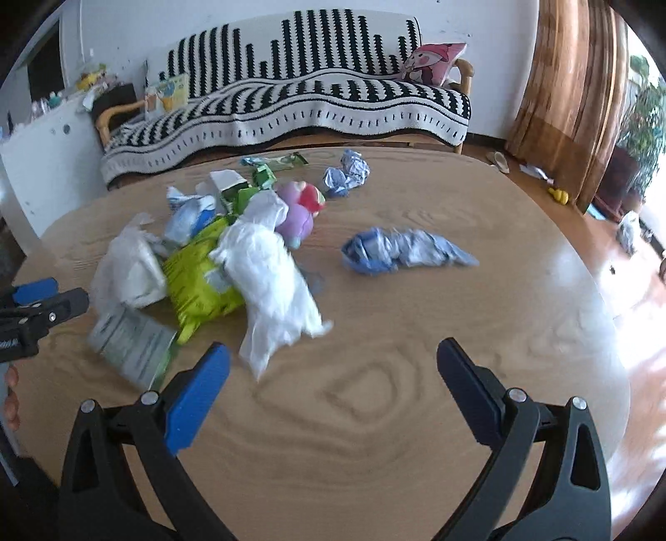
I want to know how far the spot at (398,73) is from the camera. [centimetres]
102.2 centimeters.
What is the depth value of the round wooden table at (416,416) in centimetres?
14.0 centimeters.
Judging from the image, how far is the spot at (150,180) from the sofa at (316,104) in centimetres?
61.2 centimeters.
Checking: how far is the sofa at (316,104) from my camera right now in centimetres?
74.0 centimeters.
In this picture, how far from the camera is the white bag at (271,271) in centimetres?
16.7 centimeters.
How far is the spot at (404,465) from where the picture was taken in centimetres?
12.0 centimeters.
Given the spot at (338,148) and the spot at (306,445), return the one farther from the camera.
The spot at (338,148).
